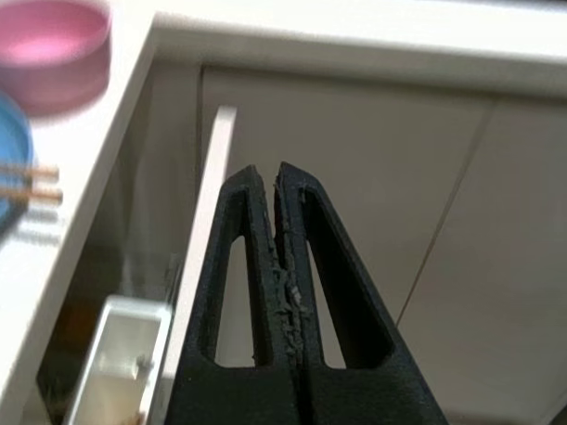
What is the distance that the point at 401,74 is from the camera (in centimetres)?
65.0

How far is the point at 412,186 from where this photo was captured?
0.766 metres

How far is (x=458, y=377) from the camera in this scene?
3.548ft

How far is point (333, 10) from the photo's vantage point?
0.619 metres

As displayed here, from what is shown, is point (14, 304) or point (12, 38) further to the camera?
point (12, 38)

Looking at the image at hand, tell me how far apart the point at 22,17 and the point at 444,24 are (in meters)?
0.401

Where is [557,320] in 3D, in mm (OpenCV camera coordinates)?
(403, 162, 950)

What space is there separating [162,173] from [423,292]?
1.401 ft

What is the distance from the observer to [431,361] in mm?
1055

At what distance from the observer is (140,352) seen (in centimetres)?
66.7

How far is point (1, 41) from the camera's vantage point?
1.581ft

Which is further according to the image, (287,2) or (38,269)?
(287,2)

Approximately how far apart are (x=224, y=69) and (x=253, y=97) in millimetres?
50

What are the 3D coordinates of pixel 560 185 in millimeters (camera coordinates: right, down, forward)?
(324, -32, 756)

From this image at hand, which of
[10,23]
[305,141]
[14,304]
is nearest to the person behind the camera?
[14,304]

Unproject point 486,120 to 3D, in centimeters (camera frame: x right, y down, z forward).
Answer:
(21.9, -10.1, 69.1)

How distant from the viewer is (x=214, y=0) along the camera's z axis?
24.26 inches

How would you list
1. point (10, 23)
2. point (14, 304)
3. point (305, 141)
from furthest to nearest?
1. point (305, 141)
2. point (10, 23)
3. point (14, 304)

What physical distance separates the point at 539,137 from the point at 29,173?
0.558m

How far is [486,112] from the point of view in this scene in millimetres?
682

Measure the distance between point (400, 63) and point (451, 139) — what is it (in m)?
0.135

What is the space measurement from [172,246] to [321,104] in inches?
12.29
